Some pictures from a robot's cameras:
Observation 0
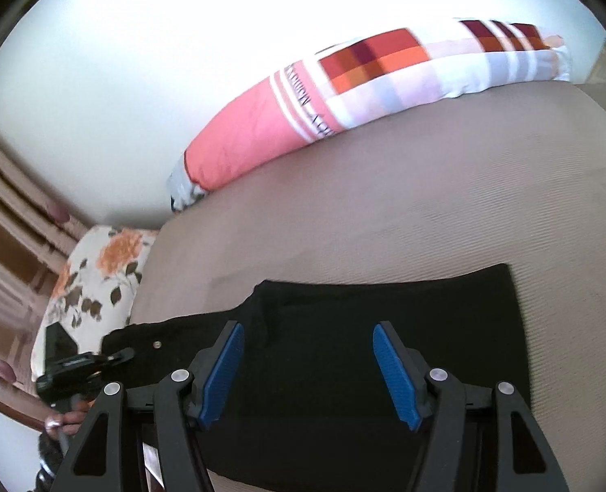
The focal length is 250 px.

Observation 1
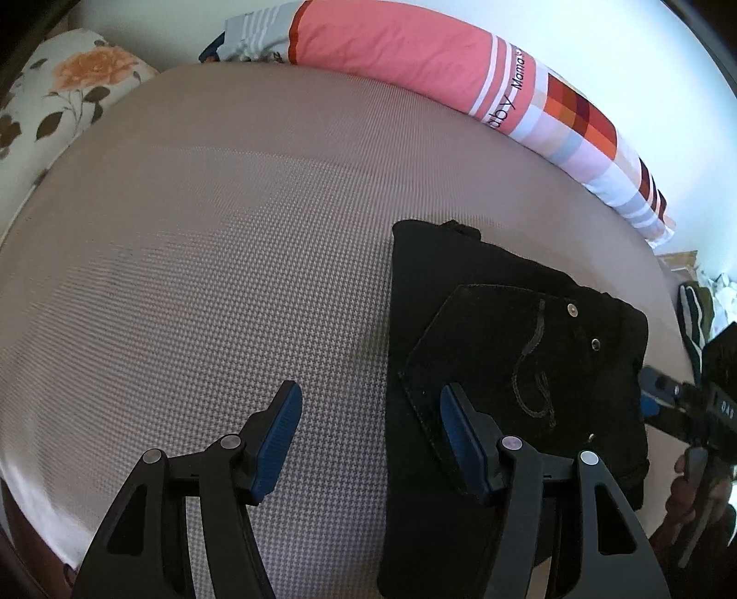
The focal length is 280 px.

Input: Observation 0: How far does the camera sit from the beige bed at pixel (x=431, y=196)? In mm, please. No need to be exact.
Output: around 259mm
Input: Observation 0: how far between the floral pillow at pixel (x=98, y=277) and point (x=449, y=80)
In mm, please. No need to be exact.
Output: around 954mm
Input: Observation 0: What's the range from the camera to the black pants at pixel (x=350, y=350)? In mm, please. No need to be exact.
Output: around 207mm
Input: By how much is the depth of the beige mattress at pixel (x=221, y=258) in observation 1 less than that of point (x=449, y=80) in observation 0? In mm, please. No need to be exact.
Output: 136mm
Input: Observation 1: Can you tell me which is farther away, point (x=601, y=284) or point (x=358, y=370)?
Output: point (x=601, y=284)
